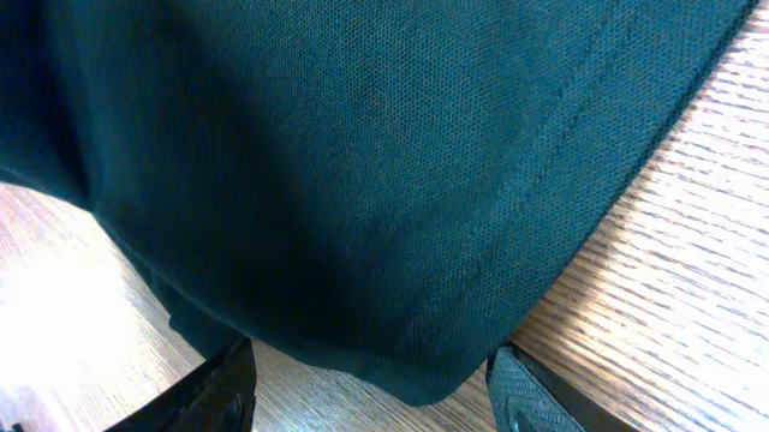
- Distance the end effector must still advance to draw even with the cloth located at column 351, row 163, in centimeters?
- 3.4 centimeters
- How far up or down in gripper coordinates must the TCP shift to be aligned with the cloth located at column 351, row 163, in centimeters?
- up: 3.9 centimeters
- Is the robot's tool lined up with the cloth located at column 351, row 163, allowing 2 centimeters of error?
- nope
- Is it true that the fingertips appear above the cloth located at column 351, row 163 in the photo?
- nope
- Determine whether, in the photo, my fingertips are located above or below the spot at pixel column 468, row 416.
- above
